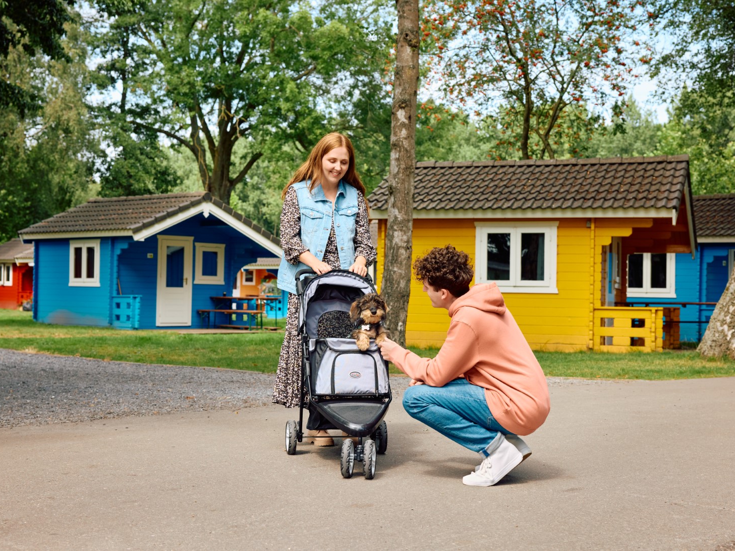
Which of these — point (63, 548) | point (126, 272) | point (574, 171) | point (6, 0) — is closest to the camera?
point (63, 548)

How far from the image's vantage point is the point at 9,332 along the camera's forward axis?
2072cm

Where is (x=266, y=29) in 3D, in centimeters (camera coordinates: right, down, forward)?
(-403, -982, 3503)

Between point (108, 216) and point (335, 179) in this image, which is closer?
point (335, 179)

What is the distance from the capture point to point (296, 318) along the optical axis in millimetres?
6192

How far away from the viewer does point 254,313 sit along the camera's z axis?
1012 inches

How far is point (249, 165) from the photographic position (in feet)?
132

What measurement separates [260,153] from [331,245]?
33.0 metres

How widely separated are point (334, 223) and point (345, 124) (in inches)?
1235

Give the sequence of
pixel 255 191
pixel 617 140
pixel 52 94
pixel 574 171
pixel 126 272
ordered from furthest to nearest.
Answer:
pixel 255 191, pixel 617 140, pixel 52 94, pixel 126 272, pixel 574 171

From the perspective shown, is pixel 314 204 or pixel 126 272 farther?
pixel 126 272

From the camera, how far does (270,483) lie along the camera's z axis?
505cm

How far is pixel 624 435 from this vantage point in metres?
7.00

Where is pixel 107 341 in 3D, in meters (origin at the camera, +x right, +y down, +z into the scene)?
(-5.36, 1.35, 18.03)

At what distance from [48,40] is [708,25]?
48.9 feet

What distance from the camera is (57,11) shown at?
10.9 m

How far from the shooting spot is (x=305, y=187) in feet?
20.6

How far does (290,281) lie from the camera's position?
20.3 feet

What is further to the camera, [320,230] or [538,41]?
[538,41]

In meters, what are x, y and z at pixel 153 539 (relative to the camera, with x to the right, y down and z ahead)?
(-0.95, 1.17, 3.89)

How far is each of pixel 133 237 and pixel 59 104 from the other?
13895 mm

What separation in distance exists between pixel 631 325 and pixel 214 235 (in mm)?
12889

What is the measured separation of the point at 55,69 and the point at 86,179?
534cm
